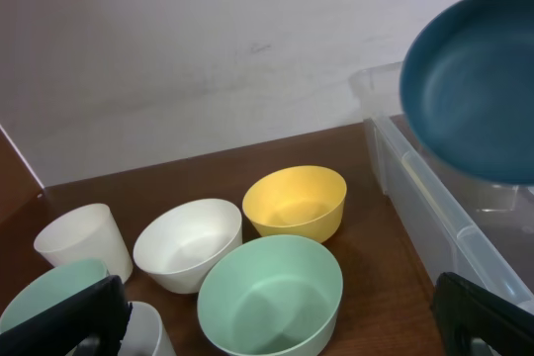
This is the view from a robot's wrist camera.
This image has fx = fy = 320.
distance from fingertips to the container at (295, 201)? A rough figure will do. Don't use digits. thirty-three centimetres
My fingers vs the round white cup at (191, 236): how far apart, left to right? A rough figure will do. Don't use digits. left: eleven centimetres
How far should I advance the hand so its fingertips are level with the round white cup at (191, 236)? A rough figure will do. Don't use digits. twenty-five centimetres
